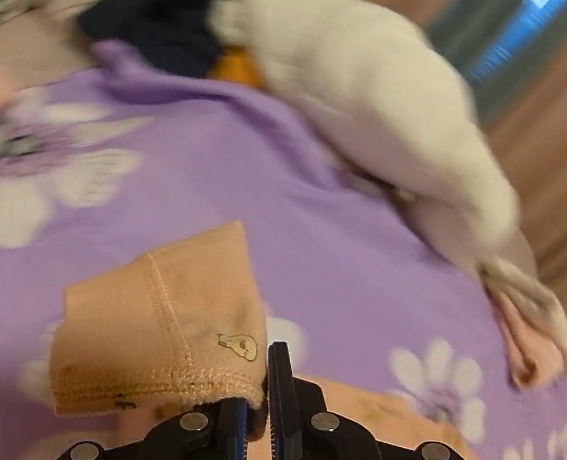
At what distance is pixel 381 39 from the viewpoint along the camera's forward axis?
38.4 centimetres

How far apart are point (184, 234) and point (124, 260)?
0.067 metres

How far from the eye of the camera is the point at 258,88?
437 millimetres

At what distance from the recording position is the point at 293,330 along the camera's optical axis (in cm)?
34.9

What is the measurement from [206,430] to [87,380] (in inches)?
1.72

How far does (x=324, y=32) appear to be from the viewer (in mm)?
394

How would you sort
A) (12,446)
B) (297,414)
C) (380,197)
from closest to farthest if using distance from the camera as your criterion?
1. (297,414)
2. (12,446)
3. (380,197)

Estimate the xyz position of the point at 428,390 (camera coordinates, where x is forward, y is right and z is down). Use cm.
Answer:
(41.7, 19.9, 21.0)

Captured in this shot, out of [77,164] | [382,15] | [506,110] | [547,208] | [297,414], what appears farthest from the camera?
[547,208]

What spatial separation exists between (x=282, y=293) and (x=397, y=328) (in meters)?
0.186

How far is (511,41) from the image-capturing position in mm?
899

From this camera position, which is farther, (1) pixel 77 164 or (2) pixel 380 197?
(2) pixel 380 197

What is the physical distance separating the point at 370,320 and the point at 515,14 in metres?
1.150

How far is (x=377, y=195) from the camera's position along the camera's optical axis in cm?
49.2

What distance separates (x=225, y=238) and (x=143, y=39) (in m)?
0.402

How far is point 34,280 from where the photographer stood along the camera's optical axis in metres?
0.219

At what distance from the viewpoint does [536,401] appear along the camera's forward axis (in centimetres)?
52.7

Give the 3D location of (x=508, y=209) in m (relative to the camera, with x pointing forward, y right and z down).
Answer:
(0.430, 0.316, -0.035)

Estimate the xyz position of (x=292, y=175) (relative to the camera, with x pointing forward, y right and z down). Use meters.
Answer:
(0.455, 0.011, -0.070)

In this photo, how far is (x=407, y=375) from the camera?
0.413 m

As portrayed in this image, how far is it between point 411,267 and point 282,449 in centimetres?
46.3

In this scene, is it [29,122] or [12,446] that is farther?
[29,122]

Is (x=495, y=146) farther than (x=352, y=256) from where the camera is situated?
Yes
